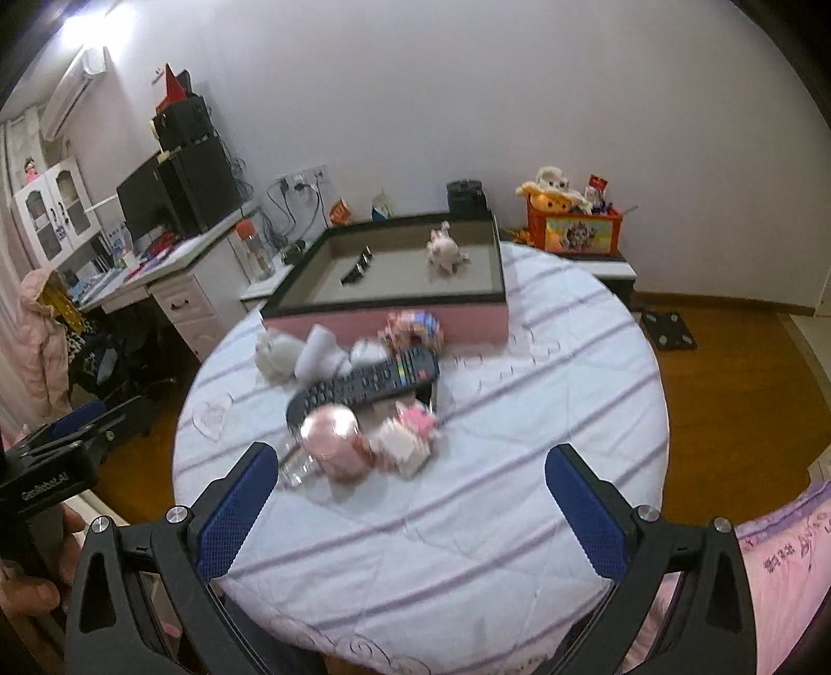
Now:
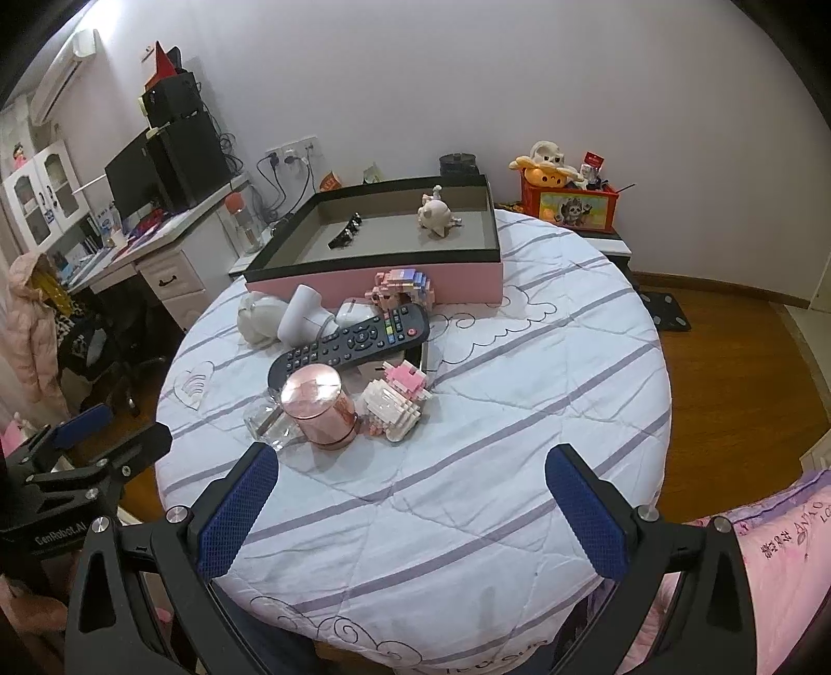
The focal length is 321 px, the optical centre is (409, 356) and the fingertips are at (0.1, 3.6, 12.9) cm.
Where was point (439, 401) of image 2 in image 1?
[448, 439]
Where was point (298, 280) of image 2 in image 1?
[313, 319]
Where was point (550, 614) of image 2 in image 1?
[549, 632]
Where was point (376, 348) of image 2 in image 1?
[389, 389]
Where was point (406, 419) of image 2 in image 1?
[417, 455]
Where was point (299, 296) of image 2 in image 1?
[315, 337]
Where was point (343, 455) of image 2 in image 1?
[359, 488]
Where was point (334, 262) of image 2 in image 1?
[348, 304]
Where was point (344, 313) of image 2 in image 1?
[358, 353]
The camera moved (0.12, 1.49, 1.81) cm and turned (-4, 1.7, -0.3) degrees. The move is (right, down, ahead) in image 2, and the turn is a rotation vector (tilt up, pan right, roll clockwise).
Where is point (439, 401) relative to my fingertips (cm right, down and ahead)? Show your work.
In image 1: (448, 439)
Lens distortion: too large to triangulate
Estimated depth ~ 24.2 cm
Right of the camera = (x - centre x) * depth / focal length = (439 - 409) * 24.2 / 321 = 2.3 cm
Down from the camera = (y - centre y) * depth / focal length = (401 - 356) * 24.2 / 321 = 3.4 cm
From the fingertips = (right, down, depth) - fingertips = (2.3, 3.4, 24.2) - (0.1, 3.6, 12.9) = (2.2, -0.2, 11.3) cm
Between the fingers? no
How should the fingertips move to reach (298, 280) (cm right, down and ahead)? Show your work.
In image 1: (313, 319)
Lens distortion: too large to triangulate
Estimated depth ~ 32.0 cm
Right of the camera ~ -11.7 cm
Down from the camera ~ -8.0 cm
From the fingertips = (right, down, depth) - fingertips = (-11.7, -8.0, 32.0) - (0.1, 3.6, 12.9) = (-11.8, -11.6, 19.1) cm
Between the fingers? no
